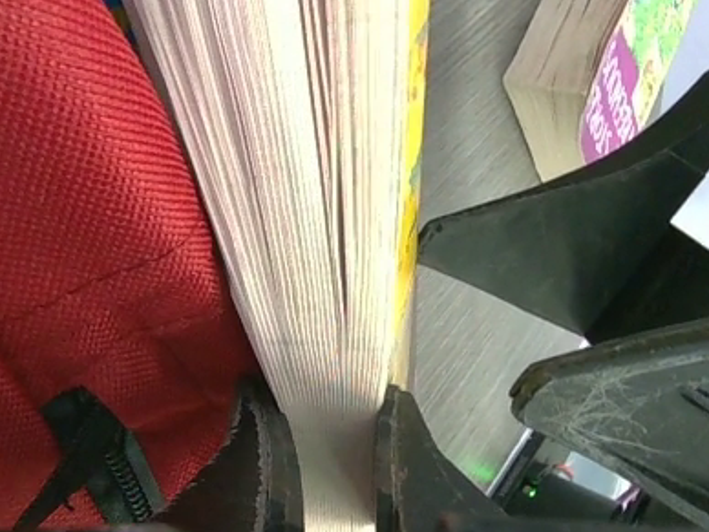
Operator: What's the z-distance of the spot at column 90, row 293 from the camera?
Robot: Maybe 0.112 m.
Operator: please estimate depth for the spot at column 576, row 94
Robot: 0.287 m from the camera.
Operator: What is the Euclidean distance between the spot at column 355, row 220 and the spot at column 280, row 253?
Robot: 0.014 m
